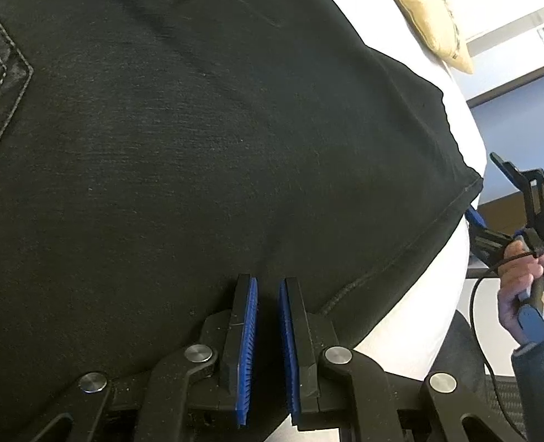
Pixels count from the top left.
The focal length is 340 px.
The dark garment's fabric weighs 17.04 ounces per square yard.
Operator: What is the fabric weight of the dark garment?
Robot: 17.04 ounces per square yard
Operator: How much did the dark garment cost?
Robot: The photo can't show that.
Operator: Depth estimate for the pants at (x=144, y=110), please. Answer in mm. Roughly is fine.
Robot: 104 millimeters
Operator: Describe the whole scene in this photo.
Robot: A pair of black pants is spread out on a white surface, seen close up from a wrist or gripper camera with dark jaws with blue inner edges at the bottom. On the right, a hand holds another dark gripper device that is at the far end of the fabric. A yellowish cushion-like object is visible near the top right.
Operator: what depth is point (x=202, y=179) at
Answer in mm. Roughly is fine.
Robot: 114 millimeters
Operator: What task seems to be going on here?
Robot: Handling or folding a garment
